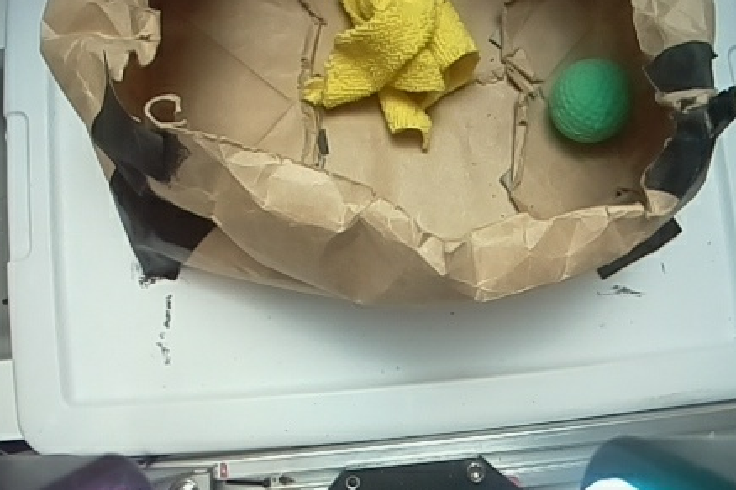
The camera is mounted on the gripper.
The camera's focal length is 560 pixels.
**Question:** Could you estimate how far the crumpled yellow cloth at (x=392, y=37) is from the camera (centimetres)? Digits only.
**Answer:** 24.8

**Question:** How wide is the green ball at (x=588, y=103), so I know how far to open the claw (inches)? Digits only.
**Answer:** 1.6

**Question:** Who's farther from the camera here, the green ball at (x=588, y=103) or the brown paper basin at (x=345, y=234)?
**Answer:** green ball

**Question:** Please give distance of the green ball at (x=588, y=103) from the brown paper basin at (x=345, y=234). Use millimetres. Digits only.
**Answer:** 160

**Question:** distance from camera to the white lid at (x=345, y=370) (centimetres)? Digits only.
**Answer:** 28.5

